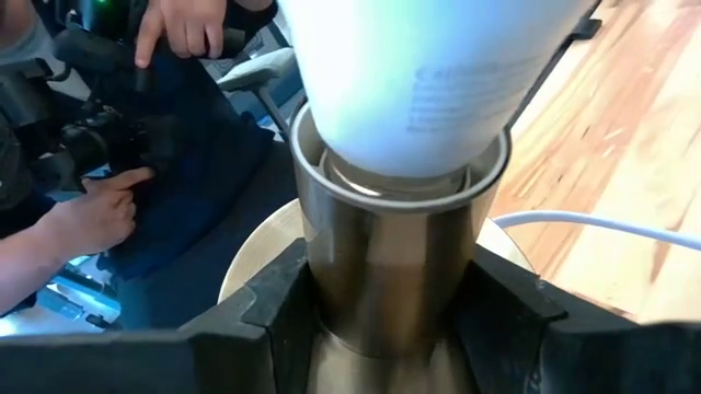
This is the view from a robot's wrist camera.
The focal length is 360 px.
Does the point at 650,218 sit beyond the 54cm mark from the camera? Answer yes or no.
no
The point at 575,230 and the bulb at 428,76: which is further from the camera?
the point at 575,230
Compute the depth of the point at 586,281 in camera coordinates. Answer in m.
The depth is 0.225m.
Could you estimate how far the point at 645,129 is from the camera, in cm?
Somewhere near 28.0cm.
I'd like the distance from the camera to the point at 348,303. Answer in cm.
Around 7.8cm.
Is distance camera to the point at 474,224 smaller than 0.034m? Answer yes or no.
no
